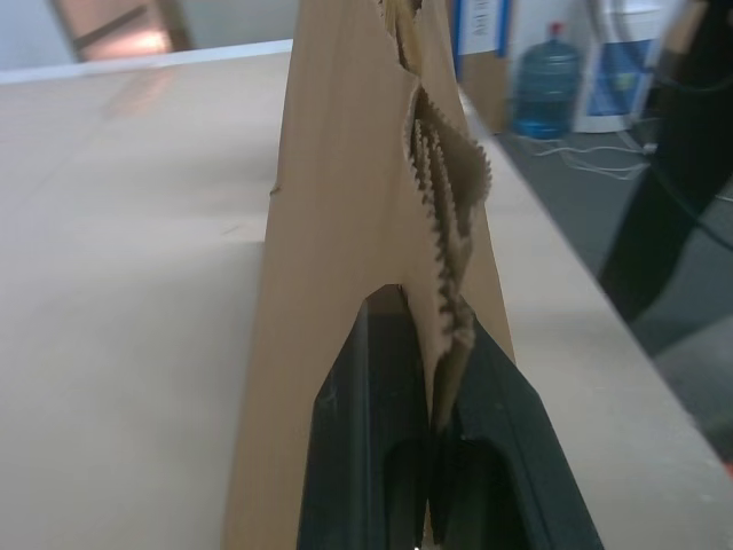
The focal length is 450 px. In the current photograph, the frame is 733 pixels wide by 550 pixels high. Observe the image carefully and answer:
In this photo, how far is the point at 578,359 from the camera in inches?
7.72

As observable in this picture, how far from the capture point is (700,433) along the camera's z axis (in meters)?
0.164

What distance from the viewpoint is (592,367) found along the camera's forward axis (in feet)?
0.630

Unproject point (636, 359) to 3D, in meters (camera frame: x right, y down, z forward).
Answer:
(0.116, 0.036, 0.192)

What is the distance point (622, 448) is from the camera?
0.164 meters

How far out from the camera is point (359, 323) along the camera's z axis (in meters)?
0.073

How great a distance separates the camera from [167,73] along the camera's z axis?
2.188 feet

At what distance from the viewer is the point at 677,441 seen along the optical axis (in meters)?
0.162

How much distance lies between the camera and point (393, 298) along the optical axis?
0.078 m

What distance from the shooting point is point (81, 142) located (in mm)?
470
